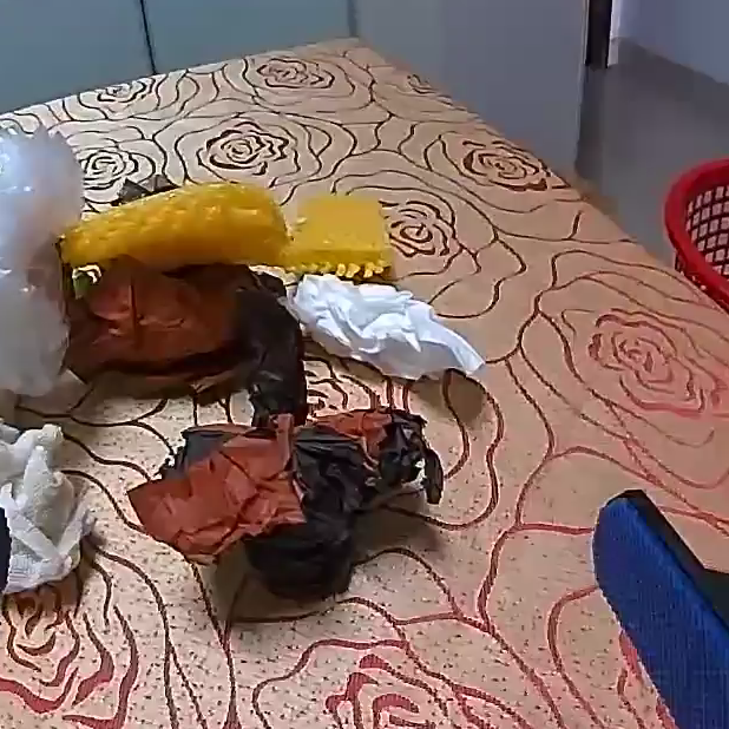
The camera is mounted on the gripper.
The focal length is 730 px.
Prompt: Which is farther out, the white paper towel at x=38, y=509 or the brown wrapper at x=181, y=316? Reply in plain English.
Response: Between the white paper towel at x=38, y=509 and the brown wrapper at x=181, y=316, the one lying at greater depth is the brown wrapper.

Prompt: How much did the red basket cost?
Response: The photo doesn't show what the red basket cost, so I can't tell.

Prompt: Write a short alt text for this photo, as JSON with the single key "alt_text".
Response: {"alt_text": "Crumpled wrappers, white tissue and yellow items on a rose-patterned table, with a red basket off to the side"}

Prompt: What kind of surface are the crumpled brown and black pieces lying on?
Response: A rose-patterned tabletop

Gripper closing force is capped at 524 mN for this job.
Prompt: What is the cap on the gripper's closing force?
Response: The gripper's closing force is capped at 524 mN.

